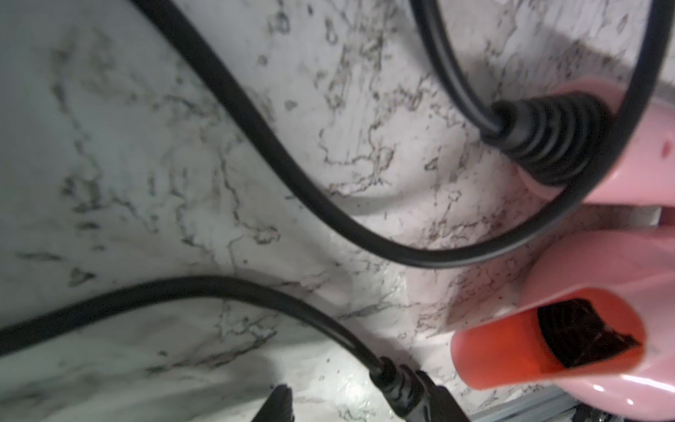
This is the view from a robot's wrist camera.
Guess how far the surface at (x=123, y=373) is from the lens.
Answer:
about 7.6 centimetres
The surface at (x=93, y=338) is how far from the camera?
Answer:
about 6.9 centimetres
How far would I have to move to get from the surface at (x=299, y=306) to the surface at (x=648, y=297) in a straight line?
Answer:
about 8.9 centimetres
